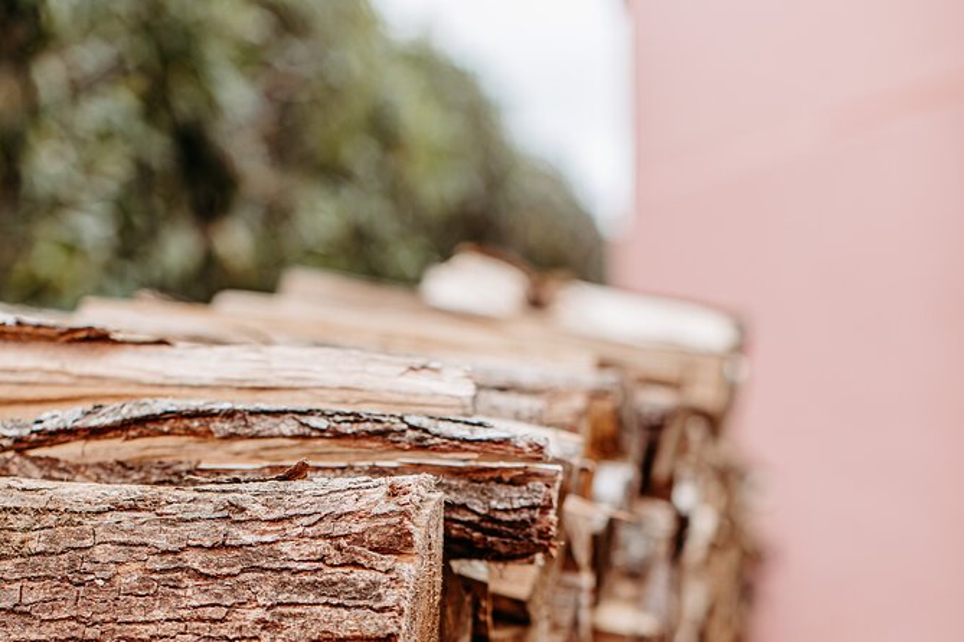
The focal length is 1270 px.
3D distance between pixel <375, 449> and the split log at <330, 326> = 26 centimetres
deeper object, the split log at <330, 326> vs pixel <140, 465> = The split log at <330, 326>
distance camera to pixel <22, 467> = 55 centimetres
